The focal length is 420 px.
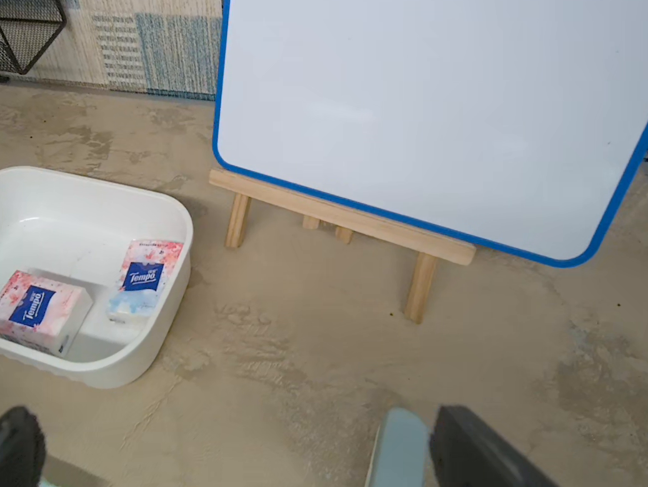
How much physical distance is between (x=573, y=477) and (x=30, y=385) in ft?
1.359

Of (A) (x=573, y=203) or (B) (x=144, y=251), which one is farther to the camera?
(B) (x=144, y=251)

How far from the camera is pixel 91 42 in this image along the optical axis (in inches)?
21.81

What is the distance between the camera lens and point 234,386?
35.2cm

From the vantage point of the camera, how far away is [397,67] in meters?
0.313

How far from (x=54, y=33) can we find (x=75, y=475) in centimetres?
51.9

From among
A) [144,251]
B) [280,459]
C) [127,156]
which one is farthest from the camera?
[127,156]

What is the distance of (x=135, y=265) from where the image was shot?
14.54 inches

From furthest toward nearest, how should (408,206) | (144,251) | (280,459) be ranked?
(144,251), (408,206), (280,459)

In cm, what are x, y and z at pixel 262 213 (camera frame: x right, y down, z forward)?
(-7.1, -3.2, 46.3)

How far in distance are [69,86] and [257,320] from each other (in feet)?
1.676

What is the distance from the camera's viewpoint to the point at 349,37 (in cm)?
31.1

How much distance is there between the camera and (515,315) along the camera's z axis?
0.424 m

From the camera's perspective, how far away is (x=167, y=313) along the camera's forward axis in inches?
13.29

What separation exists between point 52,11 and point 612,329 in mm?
739

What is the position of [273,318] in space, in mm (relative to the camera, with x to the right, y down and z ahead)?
(-49, 62, 392)

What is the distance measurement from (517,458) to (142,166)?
19.49 inches

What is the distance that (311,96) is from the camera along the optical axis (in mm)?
335

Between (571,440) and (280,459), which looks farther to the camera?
(571,440)

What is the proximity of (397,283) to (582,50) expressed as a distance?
0.222m

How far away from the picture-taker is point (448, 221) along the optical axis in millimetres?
353

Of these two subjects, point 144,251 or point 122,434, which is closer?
point 122,434

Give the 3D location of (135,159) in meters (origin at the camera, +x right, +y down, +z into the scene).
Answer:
(-0.240, -0.099, 0.495)
